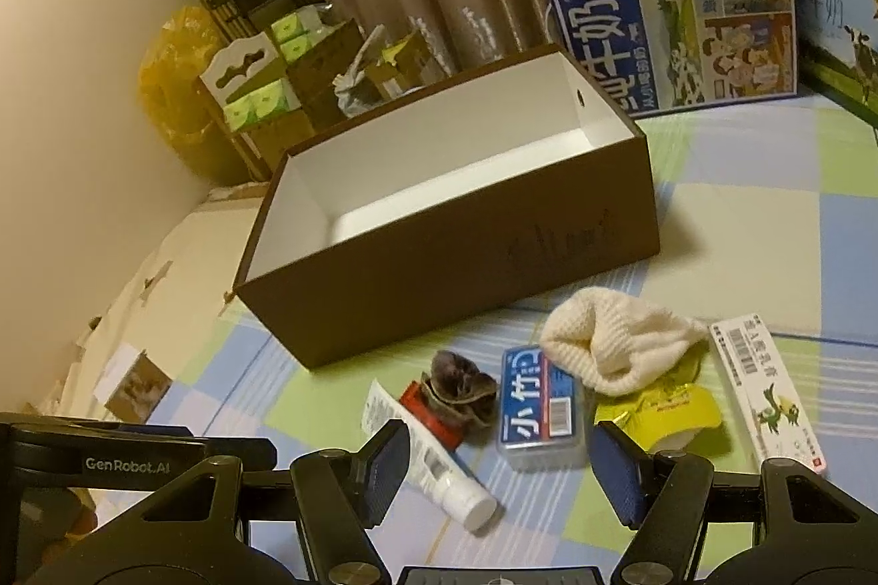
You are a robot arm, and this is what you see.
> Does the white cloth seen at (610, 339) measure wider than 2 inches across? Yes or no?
yes
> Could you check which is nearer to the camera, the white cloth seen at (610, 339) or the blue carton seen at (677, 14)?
white cloth
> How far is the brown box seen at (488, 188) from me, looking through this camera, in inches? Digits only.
13
